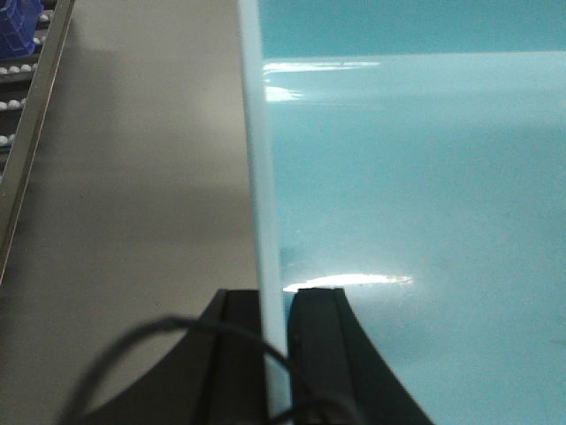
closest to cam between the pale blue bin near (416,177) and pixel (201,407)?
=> pixel (201,407)
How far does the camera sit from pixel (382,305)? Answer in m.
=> 0.160 m
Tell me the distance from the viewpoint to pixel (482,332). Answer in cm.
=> 16.3 cm
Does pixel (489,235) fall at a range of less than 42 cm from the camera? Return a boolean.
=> true
